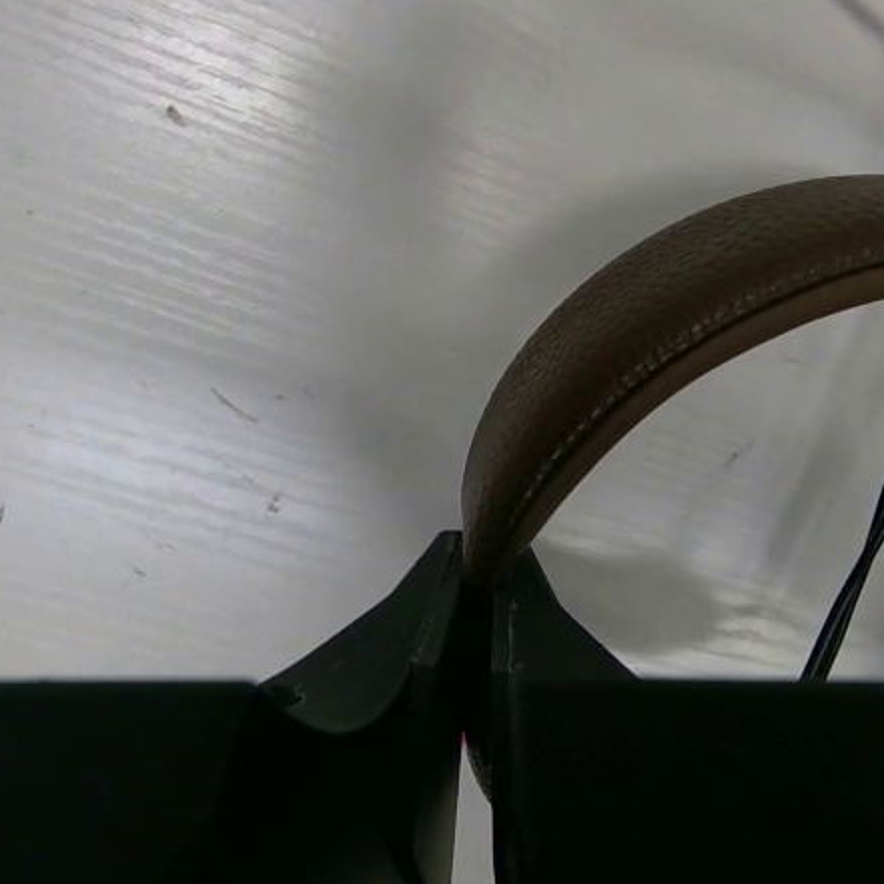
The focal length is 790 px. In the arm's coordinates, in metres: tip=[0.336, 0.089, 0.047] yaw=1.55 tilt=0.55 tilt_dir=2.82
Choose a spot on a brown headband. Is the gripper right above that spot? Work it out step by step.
Brown headband: pixel (784, 257)
Spot straight below the gripper: (463, 487)
Offset right in the image ≈ 0.035 m
Offset up in the image ≈ 0.058 m
Image right, in the arm's axes = (cos(yaw), sin(yaw)) = (cos(1.55), sin(1.55)) = (0.021, 1.000)
Image up, in the arm's axes = (-sin(yaw), cos(yaw)) = (-1.000, 0.021)
Move = offset right * image right + offset up * image up = 0.035 * (0.021, 1.000) + 0.058 * (-1.000, 0.021) = (-0.057, 0.036) m
Target = tip + move = (0.336, 0.089) + (-0.057, 0.036) = (0.279, 0.125) m
Distance to move = sqrt((-0.057)^2 + 0.036^2) = 0.067 m
Lined up (within 0.02 m)? 0.067 >= 0.02, so no
